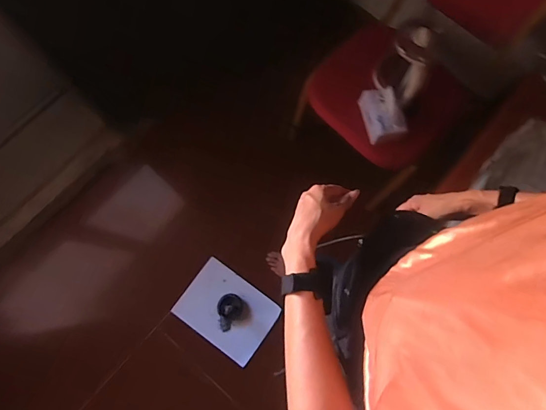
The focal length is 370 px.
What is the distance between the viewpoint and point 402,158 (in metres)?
1.059

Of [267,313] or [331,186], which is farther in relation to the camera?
[267,313]

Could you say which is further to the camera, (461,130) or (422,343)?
(461,130)

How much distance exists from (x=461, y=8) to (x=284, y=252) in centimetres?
98.0

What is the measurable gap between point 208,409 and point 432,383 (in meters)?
1.252

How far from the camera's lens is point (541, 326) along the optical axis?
0.170 metres

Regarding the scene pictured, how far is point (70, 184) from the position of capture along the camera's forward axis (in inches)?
60.42

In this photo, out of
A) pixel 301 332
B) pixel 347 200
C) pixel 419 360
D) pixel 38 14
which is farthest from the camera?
pixel 38 14

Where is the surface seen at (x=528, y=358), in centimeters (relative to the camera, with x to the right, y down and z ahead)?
(11.4, 6.9, 16.2)

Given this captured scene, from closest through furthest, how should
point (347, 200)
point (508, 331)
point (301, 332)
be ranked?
point (508, 331), point (301, 332), point (347, 200)

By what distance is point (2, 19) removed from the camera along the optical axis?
121.0 cm

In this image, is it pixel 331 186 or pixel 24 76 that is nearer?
pixel 331 186

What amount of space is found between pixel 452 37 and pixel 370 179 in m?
0.622

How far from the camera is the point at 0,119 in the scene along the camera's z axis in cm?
138.4

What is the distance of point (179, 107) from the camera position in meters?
1.481

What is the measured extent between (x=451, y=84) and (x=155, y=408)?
1.453m

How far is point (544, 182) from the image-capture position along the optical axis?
853 mm

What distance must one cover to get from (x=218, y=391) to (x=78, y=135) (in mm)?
1103

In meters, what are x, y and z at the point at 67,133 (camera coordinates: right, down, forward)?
(-0.803, -0.282, 1.475)

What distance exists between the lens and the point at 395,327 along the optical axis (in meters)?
0.273

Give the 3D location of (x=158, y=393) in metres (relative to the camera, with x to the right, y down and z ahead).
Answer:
(-0.378, 0.623, 1.265)

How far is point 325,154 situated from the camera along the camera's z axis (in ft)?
5.009

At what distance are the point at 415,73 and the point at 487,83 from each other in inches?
15.91
